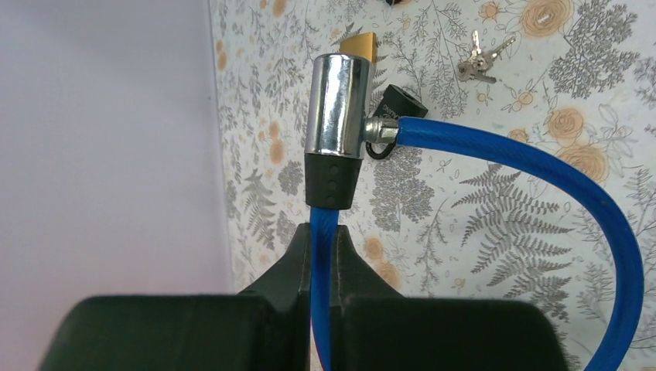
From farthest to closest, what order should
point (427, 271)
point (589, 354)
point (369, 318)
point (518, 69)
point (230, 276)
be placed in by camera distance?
point (230, 276) → point (427, 271) → point (518, 69) → point (589, 354) → point (369, 318)

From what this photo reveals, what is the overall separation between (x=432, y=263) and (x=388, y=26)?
0.995 ft

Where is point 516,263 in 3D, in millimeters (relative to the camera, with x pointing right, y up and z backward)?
(182, -72, -321)

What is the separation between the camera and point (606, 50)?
0.916 feet

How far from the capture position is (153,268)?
23.09 inches

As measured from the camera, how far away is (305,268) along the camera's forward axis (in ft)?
0.31

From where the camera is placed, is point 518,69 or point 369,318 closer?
point 369,318

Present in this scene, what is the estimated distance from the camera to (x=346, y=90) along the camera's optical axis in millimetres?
124

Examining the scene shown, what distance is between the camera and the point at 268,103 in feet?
1.97

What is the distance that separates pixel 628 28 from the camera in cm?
27.0

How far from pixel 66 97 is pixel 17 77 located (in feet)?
0.20

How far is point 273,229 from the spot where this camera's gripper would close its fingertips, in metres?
0.45

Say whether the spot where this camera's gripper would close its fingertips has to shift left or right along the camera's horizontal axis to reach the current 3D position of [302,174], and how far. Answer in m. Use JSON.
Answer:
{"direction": "left", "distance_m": 0.042}

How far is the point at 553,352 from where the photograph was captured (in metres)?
0.03

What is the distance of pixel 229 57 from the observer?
2.289 feet

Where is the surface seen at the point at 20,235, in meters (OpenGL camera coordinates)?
(-0.443, -0.066, -0.471)

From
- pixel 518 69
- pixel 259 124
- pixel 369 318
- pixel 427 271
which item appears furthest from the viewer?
pixel 259 124

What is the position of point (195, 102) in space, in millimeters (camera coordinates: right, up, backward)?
(-289, 187, -714)

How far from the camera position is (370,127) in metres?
0.13

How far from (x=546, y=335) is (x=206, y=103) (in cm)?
78.8

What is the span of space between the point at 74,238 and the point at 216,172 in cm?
27.7

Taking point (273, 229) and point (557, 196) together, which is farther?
point (273, 229)

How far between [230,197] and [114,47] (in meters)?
0.35

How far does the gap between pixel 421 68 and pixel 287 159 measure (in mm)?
263

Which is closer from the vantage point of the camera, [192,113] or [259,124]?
[259,124]

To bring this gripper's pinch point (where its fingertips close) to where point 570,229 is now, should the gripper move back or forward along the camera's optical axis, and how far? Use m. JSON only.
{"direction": "forward", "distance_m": 0.144}

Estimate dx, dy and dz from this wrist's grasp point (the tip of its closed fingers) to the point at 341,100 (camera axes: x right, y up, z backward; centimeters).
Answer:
(0.7, 5.2, 2.5)
